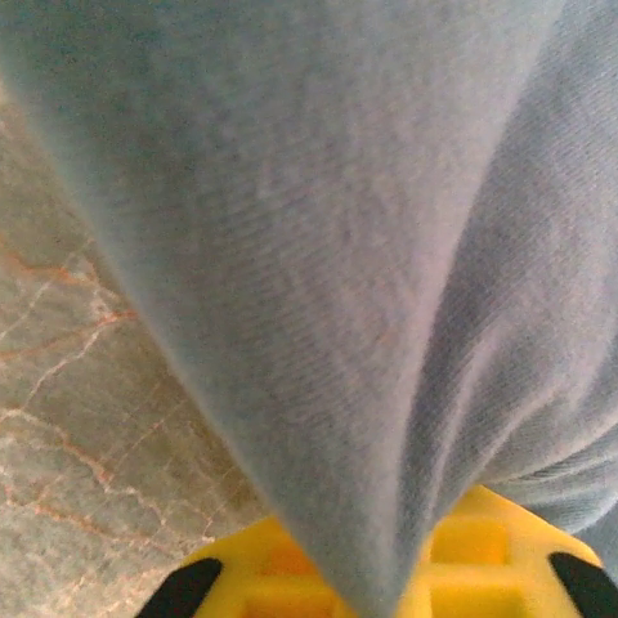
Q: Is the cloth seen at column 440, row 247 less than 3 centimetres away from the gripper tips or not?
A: no
